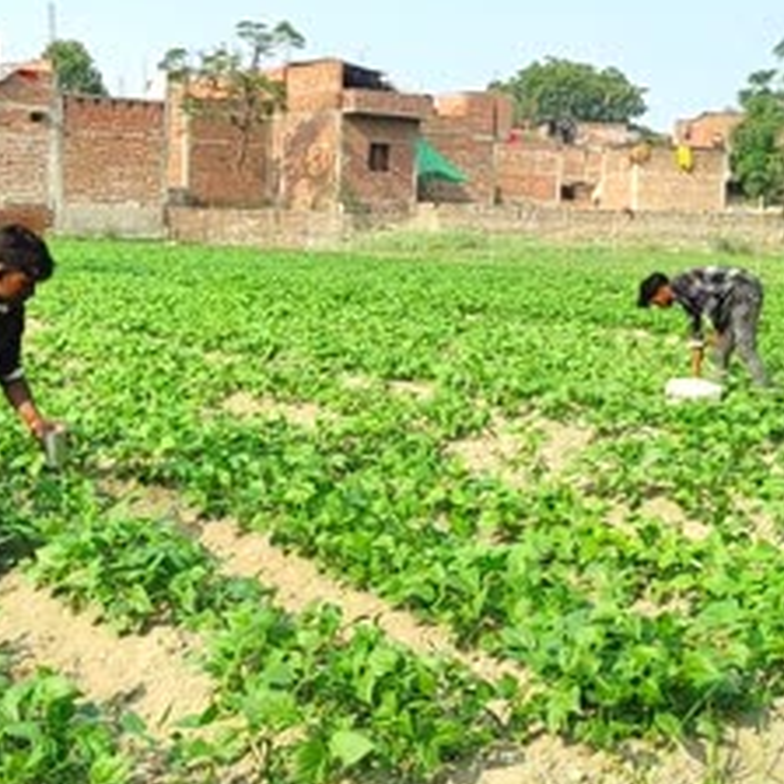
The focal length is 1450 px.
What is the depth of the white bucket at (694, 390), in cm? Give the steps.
Endpoints: (663, 388), (725, 388)
Real size ~ 41.1 cm
Size in pixels = 725 - 663 = 62 px
Depth = focal length * real size / size in pixels = 1450 * 41.1 / 62 = 961.2 cm
